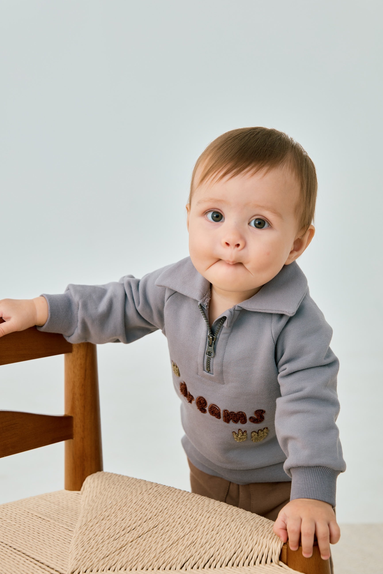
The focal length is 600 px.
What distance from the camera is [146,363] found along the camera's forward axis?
1.85 meters

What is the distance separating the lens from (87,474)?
2.52 feet

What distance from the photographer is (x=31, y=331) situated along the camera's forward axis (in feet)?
2.35

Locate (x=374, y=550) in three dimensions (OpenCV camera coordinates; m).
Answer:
(0.37, 0.54, 1.23)

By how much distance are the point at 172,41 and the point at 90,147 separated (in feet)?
1.33

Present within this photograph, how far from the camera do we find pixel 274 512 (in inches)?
32.6

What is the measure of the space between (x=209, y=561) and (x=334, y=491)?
14 centimetres

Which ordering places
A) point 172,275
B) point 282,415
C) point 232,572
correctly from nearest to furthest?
point 232,572
point 282,415
point 172,275

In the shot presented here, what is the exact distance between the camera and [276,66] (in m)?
1.79

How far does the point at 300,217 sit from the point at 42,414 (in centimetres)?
39

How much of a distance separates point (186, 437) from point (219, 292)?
28 cm

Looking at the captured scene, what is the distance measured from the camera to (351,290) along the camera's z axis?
1.86 metres

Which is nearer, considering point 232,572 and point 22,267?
point 232,572

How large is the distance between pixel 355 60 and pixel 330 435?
4.89 ft

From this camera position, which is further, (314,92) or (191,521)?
(314,92)

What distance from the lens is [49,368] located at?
1864mm

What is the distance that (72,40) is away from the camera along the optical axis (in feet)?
5.96

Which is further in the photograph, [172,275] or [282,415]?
[172,275]

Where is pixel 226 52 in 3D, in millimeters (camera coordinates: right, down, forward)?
(106, -704, 1797)

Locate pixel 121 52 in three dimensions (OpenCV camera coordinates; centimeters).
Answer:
(-21, -71, 181)

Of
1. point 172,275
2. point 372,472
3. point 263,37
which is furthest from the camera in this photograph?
point 263,37

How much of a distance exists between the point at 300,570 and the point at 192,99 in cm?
149

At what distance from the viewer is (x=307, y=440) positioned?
24.1 inches
